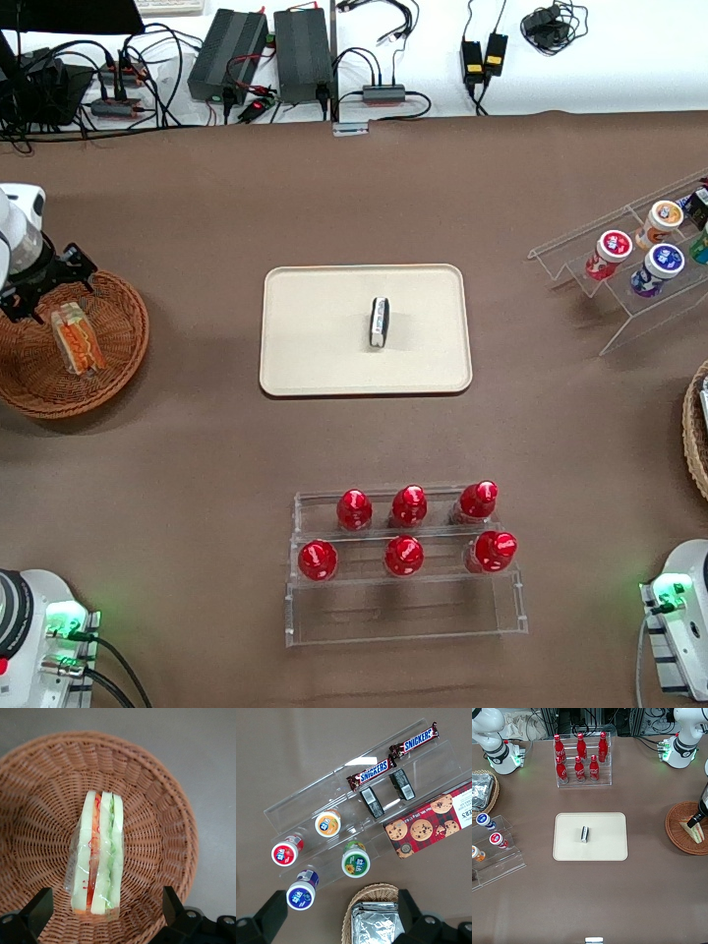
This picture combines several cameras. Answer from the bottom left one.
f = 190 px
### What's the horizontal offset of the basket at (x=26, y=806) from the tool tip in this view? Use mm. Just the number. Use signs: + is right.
-144

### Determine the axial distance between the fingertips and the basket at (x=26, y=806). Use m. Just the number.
0.122

